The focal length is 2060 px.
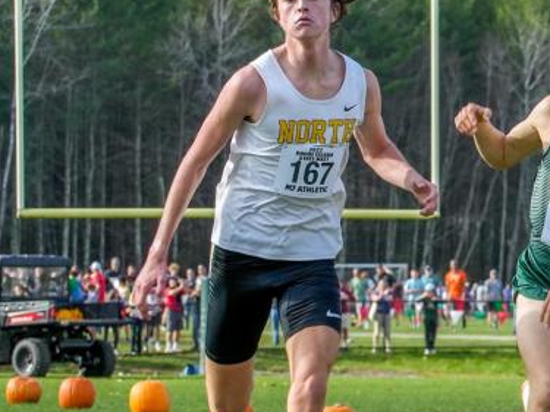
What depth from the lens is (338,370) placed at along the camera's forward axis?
32.7 metres

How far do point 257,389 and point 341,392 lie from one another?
1.69 m

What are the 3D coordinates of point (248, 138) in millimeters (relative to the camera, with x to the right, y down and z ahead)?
(-97, -250, 7662)

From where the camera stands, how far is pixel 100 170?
68.8 metres

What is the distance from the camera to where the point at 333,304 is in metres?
7.67

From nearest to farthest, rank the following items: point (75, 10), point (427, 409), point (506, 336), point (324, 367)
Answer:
1. point (324, 367)
2. point (427, 409)
3. point (506, 336)
4. point (75, 10)

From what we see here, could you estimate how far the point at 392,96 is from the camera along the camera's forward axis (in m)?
74.7

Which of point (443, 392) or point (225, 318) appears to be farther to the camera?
point (443, 392)

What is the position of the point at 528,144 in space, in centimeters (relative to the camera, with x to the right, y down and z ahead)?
(104, -25, 843)

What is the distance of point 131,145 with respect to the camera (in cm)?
6874

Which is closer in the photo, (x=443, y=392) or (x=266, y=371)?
(x=443, y=392)

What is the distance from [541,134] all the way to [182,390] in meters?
16.2

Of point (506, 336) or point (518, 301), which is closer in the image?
point (518, 301)

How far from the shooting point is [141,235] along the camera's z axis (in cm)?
7267

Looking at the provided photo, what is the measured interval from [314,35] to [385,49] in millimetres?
57232

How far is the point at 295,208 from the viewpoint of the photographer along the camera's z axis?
7.70 metres

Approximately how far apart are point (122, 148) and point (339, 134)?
6205 cm

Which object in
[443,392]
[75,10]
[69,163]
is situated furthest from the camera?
[69,163]

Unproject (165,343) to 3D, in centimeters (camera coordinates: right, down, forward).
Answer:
(-200, 251, 3761)

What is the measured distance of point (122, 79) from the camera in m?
66.5

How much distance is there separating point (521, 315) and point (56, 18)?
4568cm

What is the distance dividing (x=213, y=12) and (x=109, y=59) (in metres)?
9.45

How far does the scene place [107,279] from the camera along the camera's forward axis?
42875 millimetres
